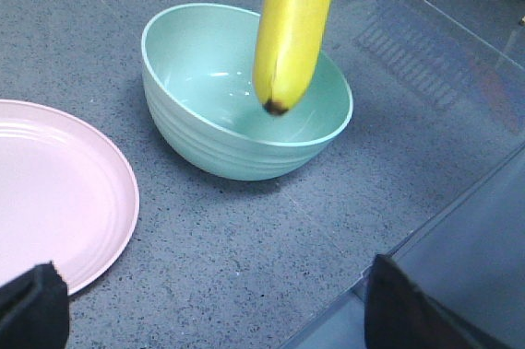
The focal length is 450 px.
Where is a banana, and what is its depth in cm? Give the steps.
Position in the image: (292, 25)
Edge pixels: (255, 49), (316, 60)
Apparent size = √((316 - 255)² + (60 - 49)²) = 62 px
Actual size ≈ 4.1 cm
Depth = focal length · actual size / apparent size = 450 · 4.1 / 62 = 29.8 cm
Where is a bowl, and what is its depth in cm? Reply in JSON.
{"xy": [197, 45], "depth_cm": 46.5}
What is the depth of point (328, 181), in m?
0.48
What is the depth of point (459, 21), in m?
0.90
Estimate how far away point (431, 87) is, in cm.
68.9
